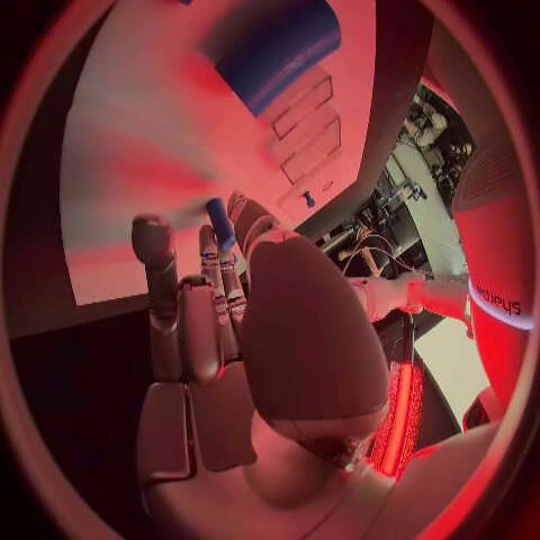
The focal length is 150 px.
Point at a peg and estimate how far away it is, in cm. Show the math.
Location: (219, 223)
Endpoints: (213, 200), (230, 249)
Span in the image = √((230 - 213)² + (249 - 200)²) = 52 px
Real span ≈ 4.1 cm
Distance from the camera = focal length · real span / span in the image = 150 · 4.1 / 52 = 11.8 cm
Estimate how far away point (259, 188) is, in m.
0.17
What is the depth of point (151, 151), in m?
0.07
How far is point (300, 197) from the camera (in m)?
0.23
